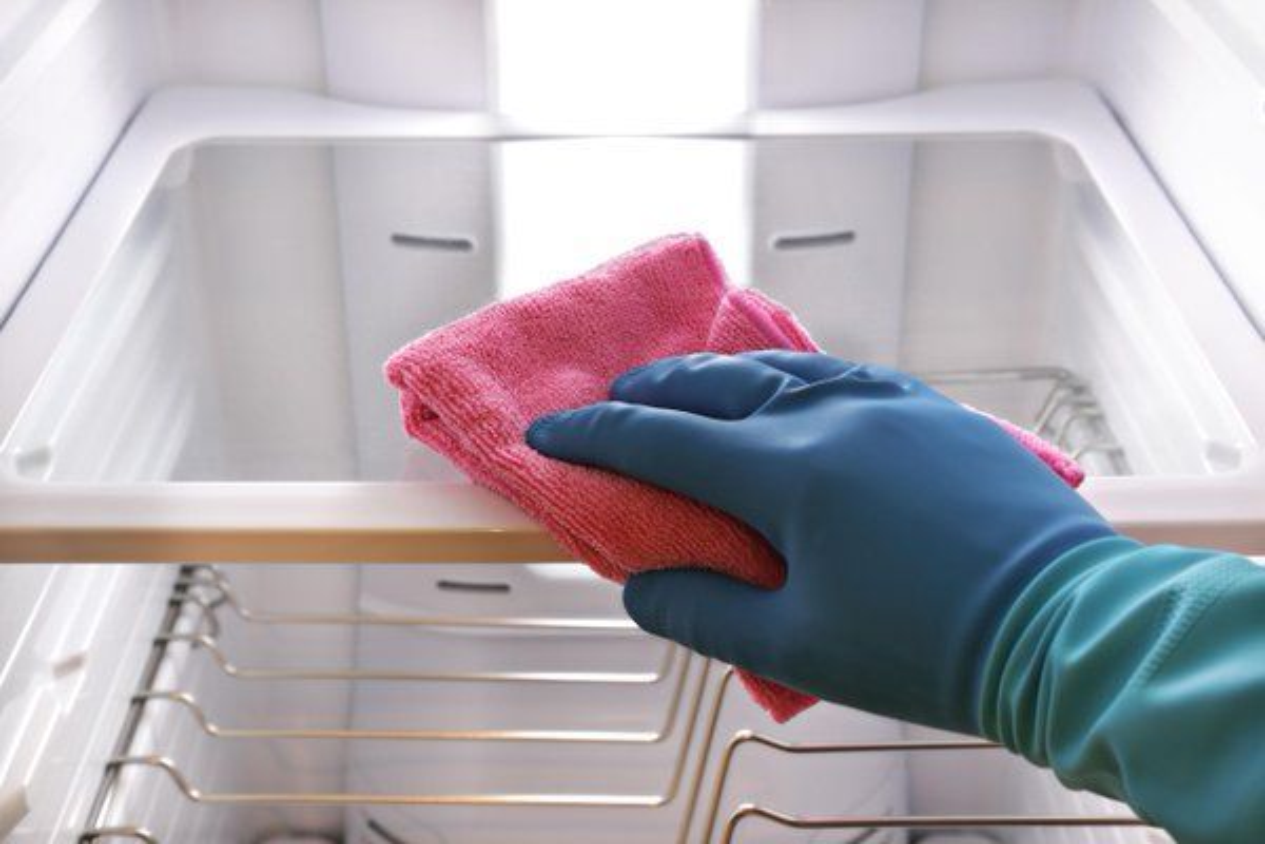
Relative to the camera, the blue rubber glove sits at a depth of 31.2 inches.
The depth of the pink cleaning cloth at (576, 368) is 35.9 inches.
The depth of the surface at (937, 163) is 46.4 inches.
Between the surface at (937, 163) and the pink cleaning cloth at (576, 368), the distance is 13.0 inches.
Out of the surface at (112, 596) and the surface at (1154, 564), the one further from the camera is the surface at (112, 596).
